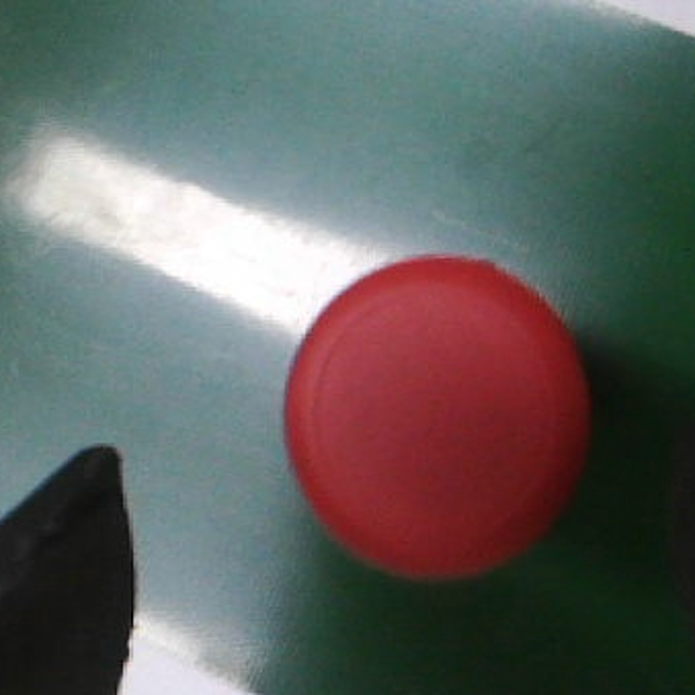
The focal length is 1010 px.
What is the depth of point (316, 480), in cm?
14.3
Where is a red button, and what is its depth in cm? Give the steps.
Position in the image: (439, 415)
Endpoints: (436, 257), (436, 577)
Size in the image = 577 − 257 = 320 px
True size ≈ 4.5 cm
Distance = focal length × true size / size in the image = 1010 × 4.5 / 320 = 14.2 cm
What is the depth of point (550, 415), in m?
0.14
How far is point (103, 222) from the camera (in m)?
0.21
